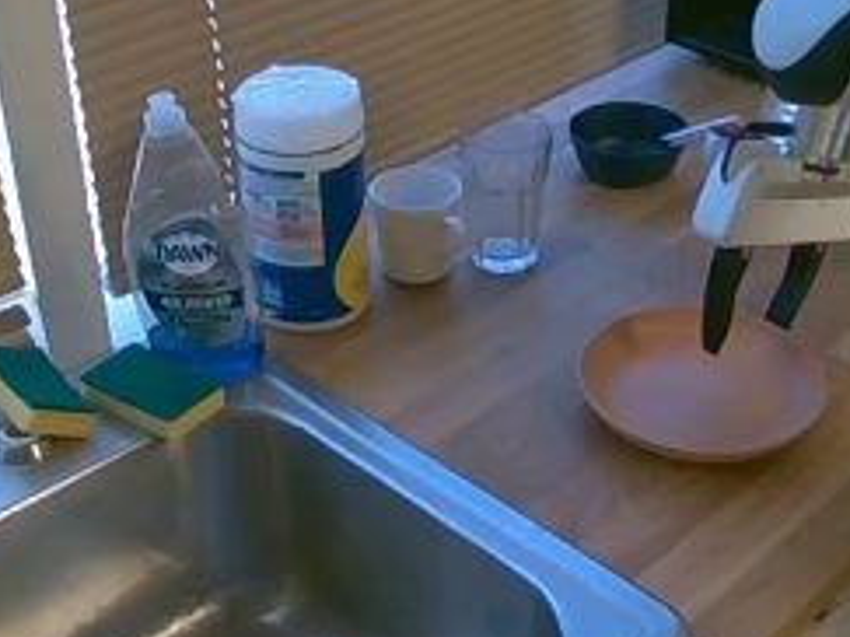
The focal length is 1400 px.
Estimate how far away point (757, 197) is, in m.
1.06
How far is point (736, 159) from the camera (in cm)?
104.9
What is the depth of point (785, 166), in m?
1.07
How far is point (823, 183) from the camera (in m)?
1.12
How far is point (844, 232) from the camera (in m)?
1.16
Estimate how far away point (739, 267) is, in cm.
109.6
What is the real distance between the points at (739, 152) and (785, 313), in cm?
19.1
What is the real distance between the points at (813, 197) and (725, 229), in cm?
10.6
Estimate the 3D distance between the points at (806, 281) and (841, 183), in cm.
8.9
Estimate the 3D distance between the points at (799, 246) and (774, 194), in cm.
10.1
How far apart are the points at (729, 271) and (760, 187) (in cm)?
7.4
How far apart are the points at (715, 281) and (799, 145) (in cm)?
12.6
